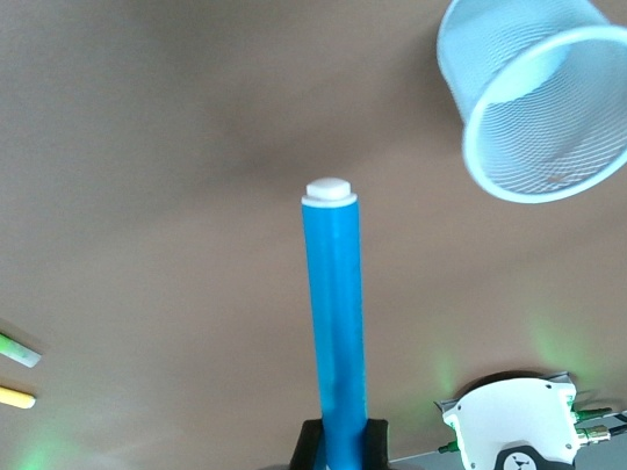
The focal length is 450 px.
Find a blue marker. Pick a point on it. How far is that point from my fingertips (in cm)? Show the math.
Where the fingertips would meet: pixel (344, 443), depth ≈ 16.4 cm
Blue marker: pixel (329, 203), depth ≈ 11.2 cm
Forward = object depth - fingertip depth = 11.2 - 16.4 = -5.2 cm
Right of the fingertips ≈ 0.0 cm
Down from the fingertips ≈ -7.9 cm
Total distance = √(forward² + right² + down²) = √((-5.2)² + 0.0² + (-7.9)²) = 9.5 cm
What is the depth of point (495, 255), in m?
0.414
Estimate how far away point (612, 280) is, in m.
0.454
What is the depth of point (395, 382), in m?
0.592
